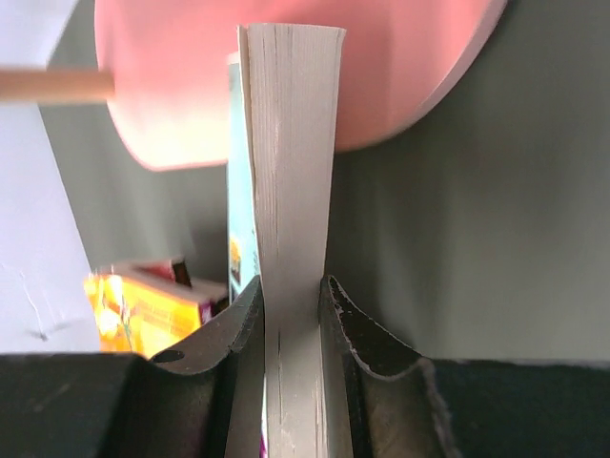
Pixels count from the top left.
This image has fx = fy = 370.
[request] How much distance separates the camera from the teal book? Tell me briefly.
[reply] The depth at the teal book is 12 centimetres.
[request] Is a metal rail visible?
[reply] No
